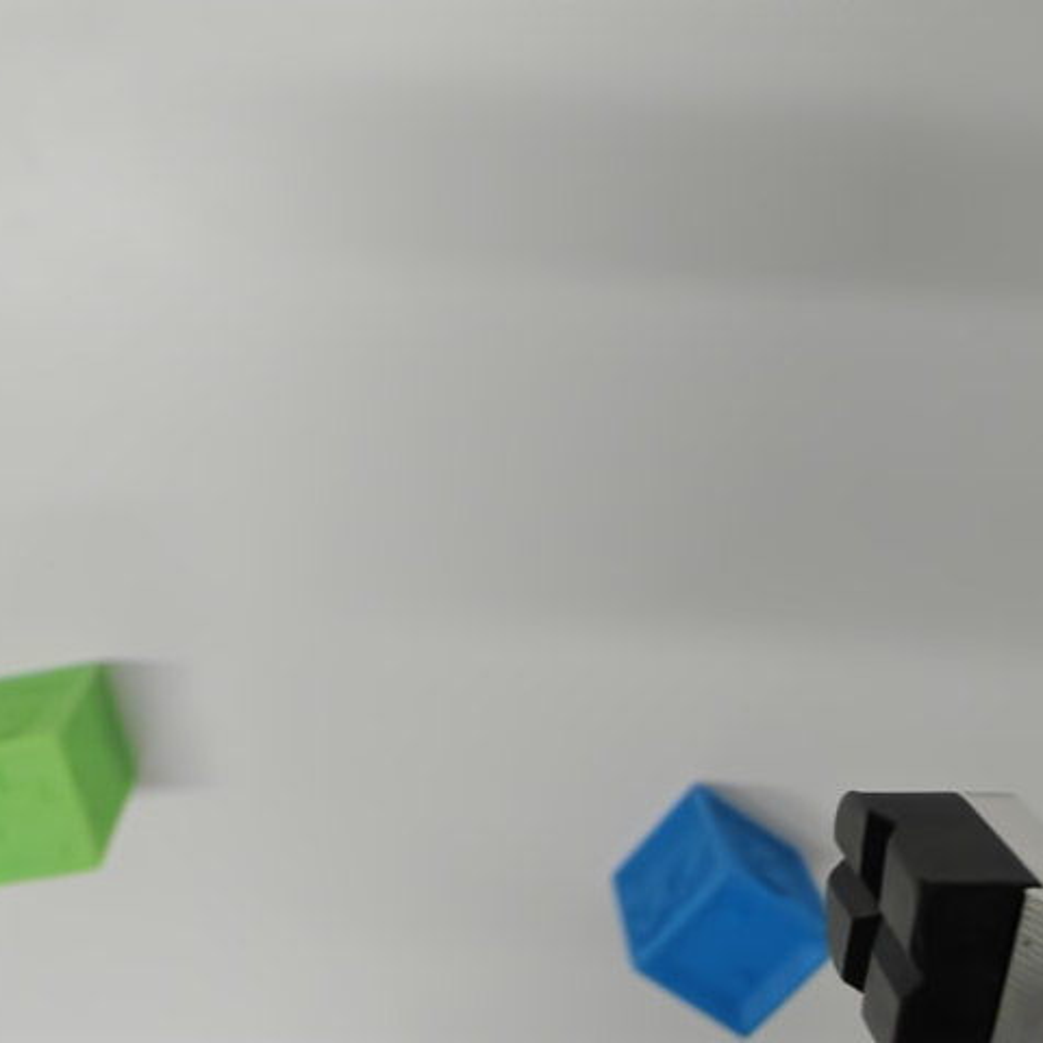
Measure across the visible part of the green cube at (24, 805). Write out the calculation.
Actual size ≈ 7.4 cm
Edge pixels: (3, 679), (37, 878)
Apparent size = √((37 - 3)² + (878 - 679)²) = 202 px
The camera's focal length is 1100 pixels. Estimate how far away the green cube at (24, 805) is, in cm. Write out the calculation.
Distance from the camera = focal length × actual size / apparent size = 1100 × 7.4 / 202 = 40.3 cm
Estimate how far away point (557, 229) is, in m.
0.368
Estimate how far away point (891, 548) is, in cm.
40.5
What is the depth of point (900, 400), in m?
0.387
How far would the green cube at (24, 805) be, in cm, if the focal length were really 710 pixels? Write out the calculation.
Distance from the camera = focal length × actual size / apparent size = 710 × 7.4 / 202 = 26.0 cm
